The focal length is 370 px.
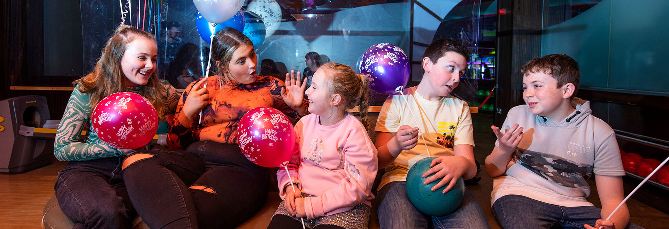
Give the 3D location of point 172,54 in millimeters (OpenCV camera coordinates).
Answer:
(-1498, -551, 3473)

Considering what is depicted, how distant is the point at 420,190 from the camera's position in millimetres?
1322

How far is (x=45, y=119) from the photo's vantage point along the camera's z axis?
335cm

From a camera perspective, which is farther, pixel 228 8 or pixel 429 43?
pixel 429 43

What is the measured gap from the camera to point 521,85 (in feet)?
14.6

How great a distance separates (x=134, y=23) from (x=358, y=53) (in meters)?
2.14

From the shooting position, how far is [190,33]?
348cm

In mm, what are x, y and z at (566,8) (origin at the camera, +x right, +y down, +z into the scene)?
(2564, -1167, 4145)

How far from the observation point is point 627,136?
297 centimetres

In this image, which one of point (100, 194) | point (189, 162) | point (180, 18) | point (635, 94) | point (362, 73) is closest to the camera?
point (100, 194)

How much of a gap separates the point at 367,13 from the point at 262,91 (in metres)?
1.95

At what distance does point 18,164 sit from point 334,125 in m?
3.09

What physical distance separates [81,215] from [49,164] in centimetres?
265

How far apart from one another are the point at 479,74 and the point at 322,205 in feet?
26.8

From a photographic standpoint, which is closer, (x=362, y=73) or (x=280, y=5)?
(x=362, y=73)

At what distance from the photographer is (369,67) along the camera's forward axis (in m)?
1.87

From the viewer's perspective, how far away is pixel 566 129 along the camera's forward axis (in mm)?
1500

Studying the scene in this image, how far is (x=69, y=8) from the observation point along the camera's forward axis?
3.76m

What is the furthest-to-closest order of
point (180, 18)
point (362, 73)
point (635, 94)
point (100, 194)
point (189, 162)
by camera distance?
point (180, 18) > point (635, 94) > point (362, 73) > point (189, 162) > point (100, 194)

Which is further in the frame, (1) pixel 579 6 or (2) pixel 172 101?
(1) pixel 579 6

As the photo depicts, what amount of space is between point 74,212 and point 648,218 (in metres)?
3.07

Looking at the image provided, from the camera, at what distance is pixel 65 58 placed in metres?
3.83

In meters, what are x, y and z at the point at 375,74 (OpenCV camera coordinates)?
(0.20, -0.20, 1.83)
